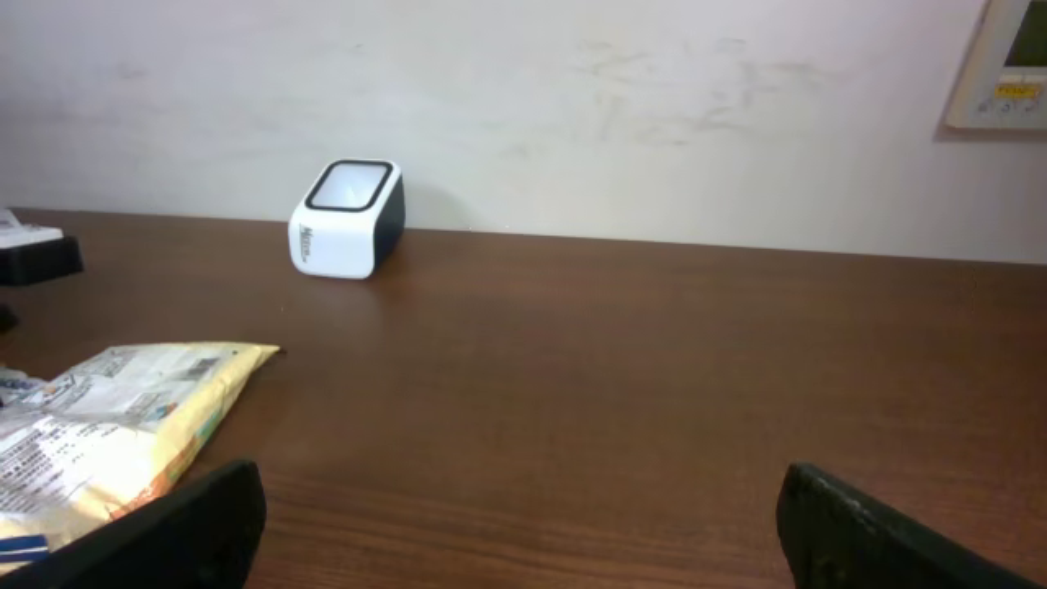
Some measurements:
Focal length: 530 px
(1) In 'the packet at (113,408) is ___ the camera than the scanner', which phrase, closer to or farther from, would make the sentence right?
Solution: closer to
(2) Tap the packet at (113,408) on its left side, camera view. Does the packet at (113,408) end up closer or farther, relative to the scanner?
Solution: closer
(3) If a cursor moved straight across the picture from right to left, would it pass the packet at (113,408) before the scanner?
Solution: no
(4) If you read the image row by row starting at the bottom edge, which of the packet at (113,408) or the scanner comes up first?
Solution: the packet
